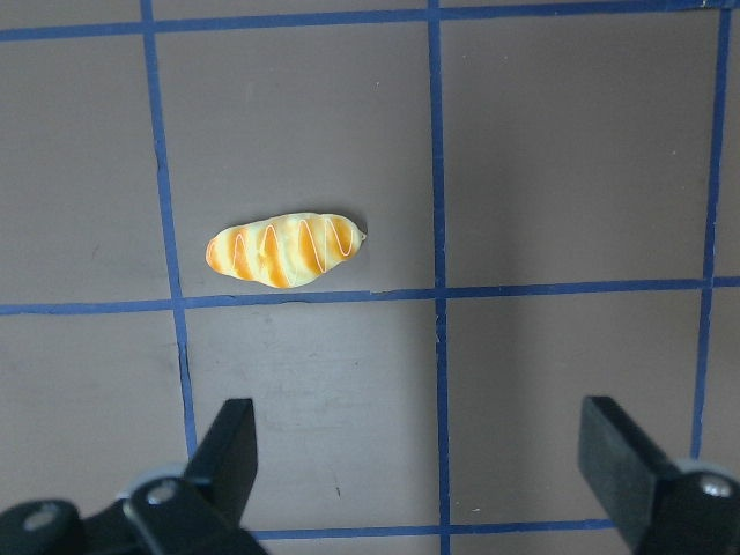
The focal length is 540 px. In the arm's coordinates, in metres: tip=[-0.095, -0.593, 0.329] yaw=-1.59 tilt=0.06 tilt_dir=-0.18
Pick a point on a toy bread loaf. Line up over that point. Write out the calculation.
Toy bread loaf: at (287, 249)
Where the gripper would land: (397, 263)
Gap right in the picture ≈ -0.092 m
Gap up in the picture ≈ 0.018 m
Picture right, in the arm's axes = (cos(yaw), sin(yaw)) = (cos(-1.59), sin(-1.59)) = (-0.019, -1.000)
Picture up, in the arm's axes = (-sin(yaw), cos(yaw)) = (1.000, -0.019)
Move = gap right · picture right + gap up · picture up = -0.092 · (-0.019, -1.000) + 0.018 · (1.000, -0.019) = (0.020, 0.092) m
Goal = tip + move = (-0.095, -0.593) + (0.020, 0.092) = (-0.075, -0.501) m
Length of the move = √(0.020² + 0.092²) = 0.094 m
Lined up before the move (within 0.02 m)? 0.094 ≥ 0.02, so no
